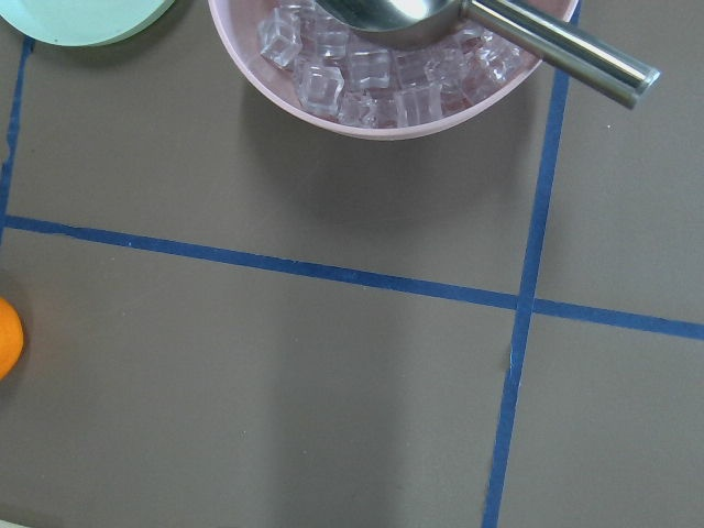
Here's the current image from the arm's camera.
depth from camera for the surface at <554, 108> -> 0.344 m
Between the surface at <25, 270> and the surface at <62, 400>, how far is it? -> 0.106 m
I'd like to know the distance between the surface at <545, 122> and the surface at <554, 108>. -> 0.012 m
